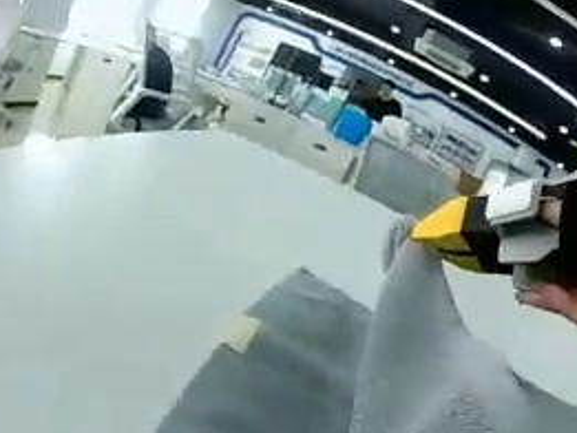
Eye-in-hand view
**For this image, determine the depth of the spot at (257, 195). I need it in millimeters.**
641 mm

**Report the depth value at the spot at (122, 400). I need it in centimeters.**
18.6 cm

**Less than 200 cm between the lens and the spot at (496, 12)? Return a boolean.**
false

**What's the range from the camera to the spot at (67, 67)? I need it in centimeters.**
349.3 cm

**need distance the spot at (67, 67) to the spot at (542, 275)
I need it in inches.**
159.8 in

